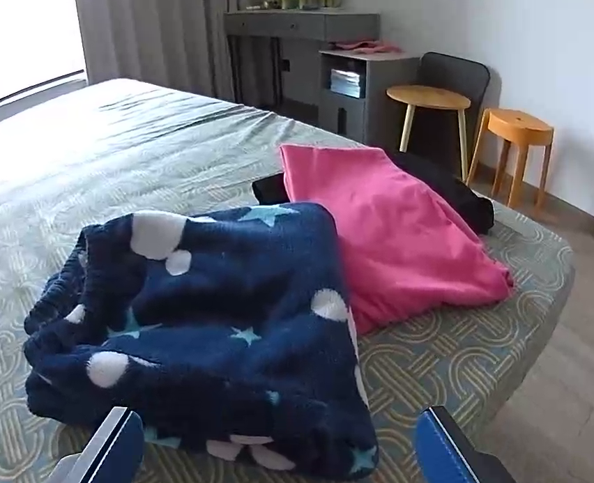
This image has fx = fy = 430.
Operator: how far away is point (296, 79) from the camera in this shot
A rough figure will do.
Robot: Approximately 3058mm.
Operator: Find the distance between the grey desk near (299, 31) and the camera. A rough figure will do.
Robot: Depth: 2330mm.
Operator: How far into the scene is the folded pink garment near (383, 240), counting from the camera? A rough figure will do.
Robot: I'd say 439mm.
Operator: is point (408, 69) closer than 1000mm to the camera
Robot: No
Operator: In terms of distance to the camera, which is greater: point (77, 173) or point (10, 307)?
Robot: Point (77, 173) is the farther one.
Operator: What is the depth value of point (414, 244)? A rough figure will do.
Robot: The camera is 431mm from point (414, 244).
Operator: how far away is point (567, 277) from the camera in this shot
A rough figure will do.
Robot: That's 442mm.
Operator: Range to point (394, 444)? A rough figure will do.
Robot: That's 284mm.
